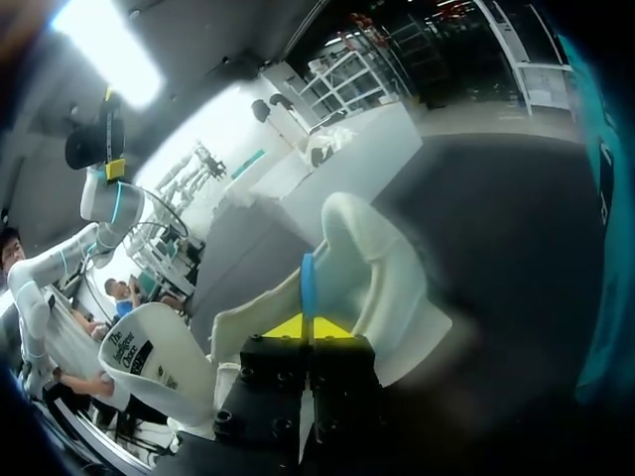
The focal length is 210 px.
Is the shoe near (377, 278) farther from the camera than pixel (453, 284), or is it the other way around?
pixel (453, 284)

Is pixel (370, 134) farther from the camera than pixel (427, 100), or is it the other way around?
pixel (427, 100)

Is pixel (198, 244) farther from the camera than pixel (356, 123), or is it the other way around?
pixel (198, 244)

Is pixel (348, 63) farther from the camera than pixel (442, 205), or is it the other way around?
pixel (348, 63)

